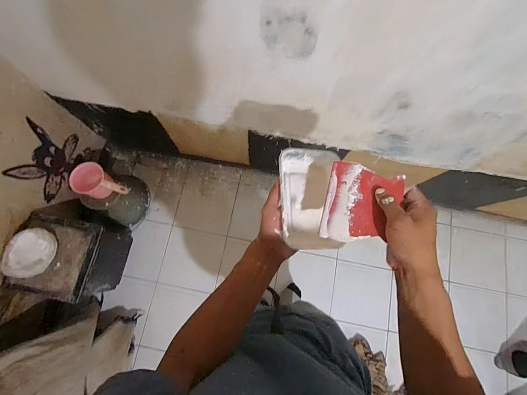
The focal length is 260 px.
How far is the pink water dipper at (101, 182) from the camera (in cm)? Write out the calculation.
Edges: (82, 163), (121, 194)
Real span ≈ 21.8 cm
Span in the image = √((121 − 82)² + (194 − 163)²) = 50 px
Depth = focal length × real span ÷ span in the image = 260 × 21.8 ÷ 50 = 113.4 cm
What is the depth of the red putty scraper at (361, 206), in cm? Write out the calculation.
Edges: (359, 163), (343, 242)
Real span ≈ 12.3 cm
Span in the image = √((359 − 343)² + (242 − 163)²) = 81 px
Depth = focal length × real span ÷ span in the image = 260 × 12.3 ÷ 81 = 39.5 cm
